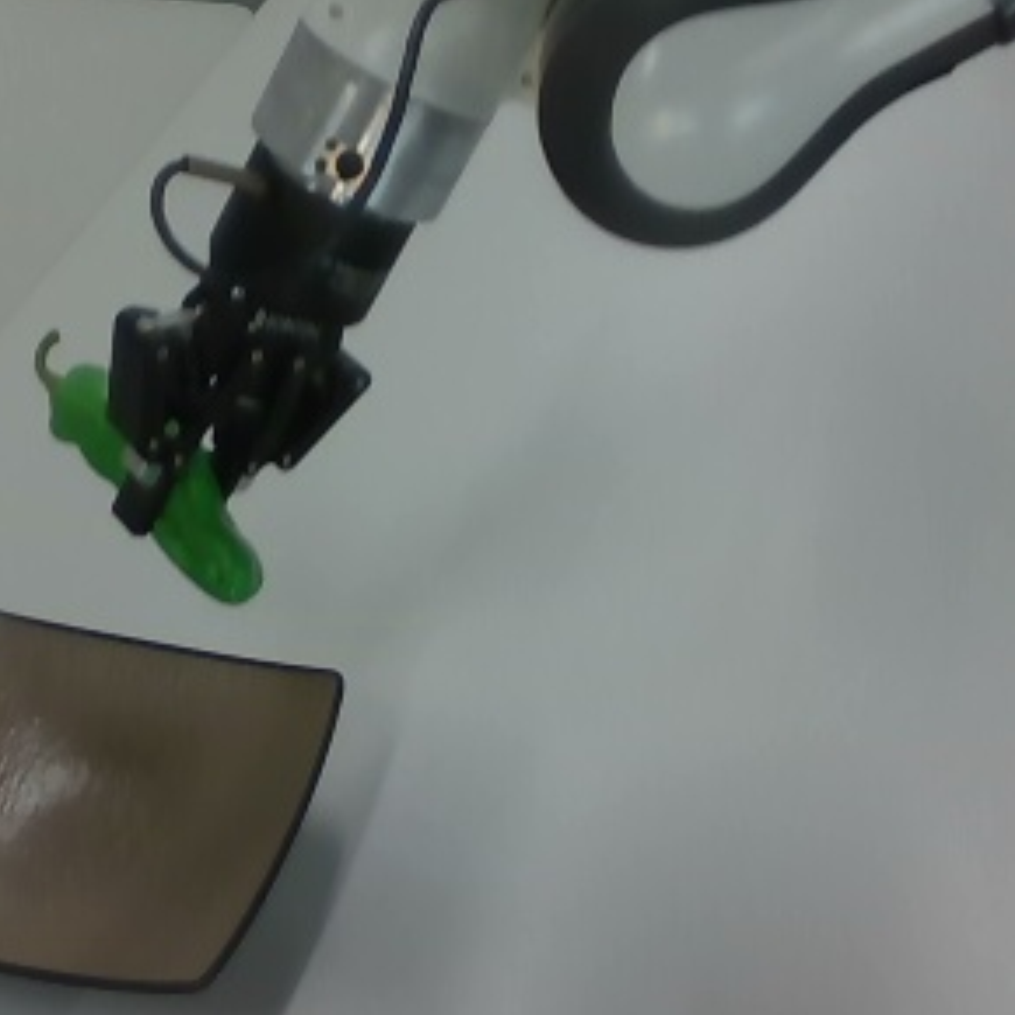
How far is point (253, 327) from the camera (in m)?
0.89
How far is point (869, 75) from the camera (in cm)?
73.7
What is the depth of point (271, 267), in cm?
86.2
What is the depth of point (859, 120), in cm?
74.9
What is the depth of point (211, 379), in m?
0.90
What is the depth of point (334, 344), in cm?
92.6
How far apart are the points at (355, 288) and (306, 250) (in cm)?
2.8
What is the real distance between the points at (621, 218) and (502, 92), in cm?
10.2
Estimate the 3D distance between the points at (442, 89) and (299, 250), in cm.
8.7
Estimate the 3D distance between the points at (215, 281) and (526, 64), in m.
0.15
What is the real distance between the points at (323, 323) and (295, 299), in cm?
1.8
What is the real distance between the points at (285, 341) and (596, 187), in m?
0.19
